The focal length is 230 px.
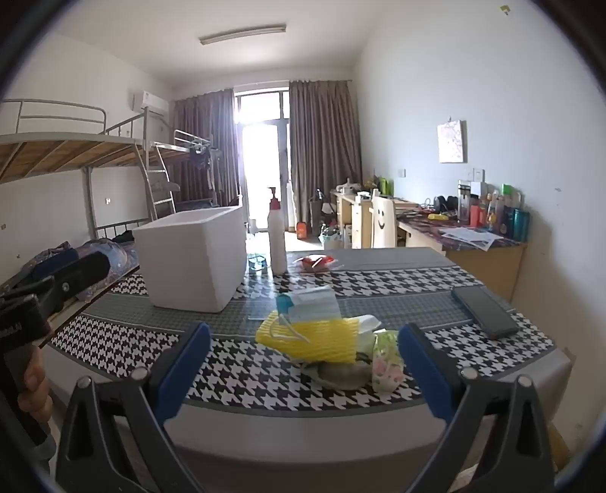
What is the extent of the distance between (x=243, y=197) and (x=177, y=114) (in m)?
2.19

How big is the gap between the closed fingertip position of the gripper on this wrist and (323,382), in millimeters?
134

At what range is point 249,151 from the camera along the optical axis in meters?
3.72

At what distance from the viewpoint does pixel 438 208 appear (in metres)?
1.24

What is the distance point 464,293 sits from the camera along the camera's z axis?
0.36 meters

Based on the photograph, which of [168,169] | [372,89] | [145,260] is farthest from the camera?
[168,169]

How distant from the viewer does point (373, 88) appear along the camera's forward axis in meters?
2.46

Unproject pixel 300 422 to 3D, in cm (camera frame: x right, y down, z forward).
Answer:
(-0.4, 15.9, 18.6)

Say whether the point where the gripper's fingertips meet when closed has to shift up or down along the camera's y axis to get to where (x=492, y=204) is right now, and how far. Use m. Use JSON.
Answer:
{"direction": "up", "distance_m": 0.312}

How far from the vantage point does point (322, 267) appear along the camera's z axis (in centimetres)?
53.3

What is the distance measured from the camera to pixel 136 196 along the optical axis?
2.71 meters

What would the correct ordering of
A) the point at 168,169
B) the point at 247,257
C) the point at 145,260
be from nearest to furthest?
the point at 145,260, the point at 247,257, the point at 168,169

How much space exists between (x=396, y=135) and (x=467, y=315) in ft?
7.93

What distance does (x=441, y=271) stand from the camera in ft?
1.64

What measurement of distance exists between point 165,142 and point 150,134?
51.7 cm

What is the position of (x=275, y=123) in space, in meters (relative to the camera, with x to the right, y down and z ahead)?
(-0.502, -2.369, 3.568)

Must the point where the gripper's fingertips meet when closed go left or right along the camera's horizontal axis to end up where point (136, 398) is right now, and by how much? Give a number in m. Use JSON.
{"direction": "left", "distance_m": 0.054}

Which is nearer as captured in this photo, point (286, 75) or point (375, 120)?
point (375, 120)

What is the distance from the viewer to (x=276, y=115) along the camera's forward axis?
11.606 feet

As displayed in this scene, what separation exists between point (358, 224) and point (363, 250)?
1.46m

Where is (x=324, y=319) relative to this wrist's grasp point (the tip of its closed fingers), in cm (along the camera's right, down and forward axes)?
(2.4, 3.8, 14.5)

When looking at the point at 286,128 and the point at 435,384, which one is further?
the point at 286,128

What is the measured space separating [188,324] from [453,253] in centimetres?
79.8

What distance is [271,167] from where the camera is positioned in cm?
383.4

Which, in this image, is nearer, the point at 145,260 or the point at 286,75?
the point at 145,260

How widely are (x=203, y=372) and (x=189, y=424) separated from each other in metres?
0.08

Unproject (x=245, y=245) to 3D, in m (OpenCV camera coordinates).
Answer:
(-0.130, -0.030, 0.510)
